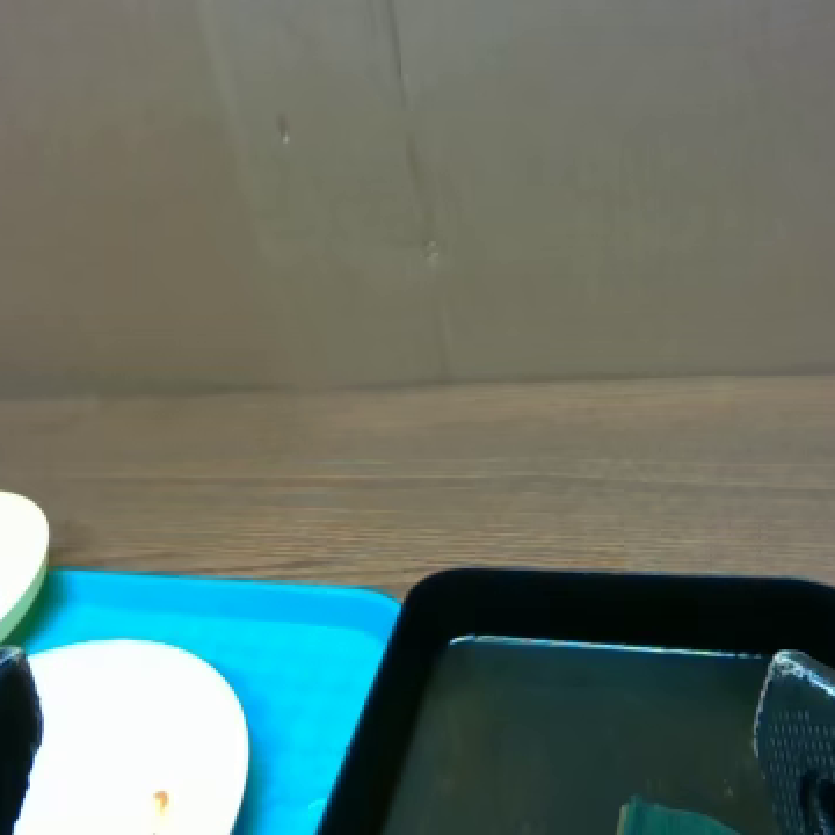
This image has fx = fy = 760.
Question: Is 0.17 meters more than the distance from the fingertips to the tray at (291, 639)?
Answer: no

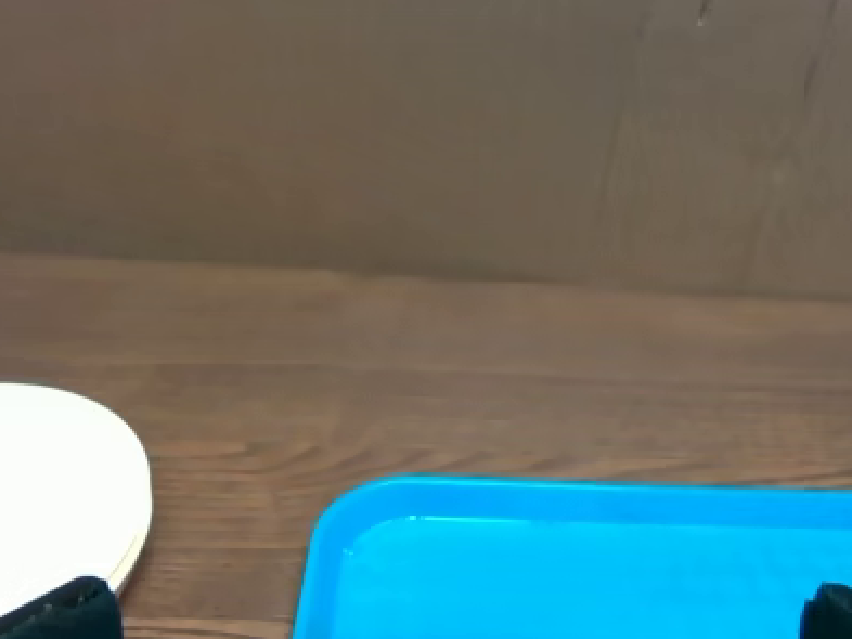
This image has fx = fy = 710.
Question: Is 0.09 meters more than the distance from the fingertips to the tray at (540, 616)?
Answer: no

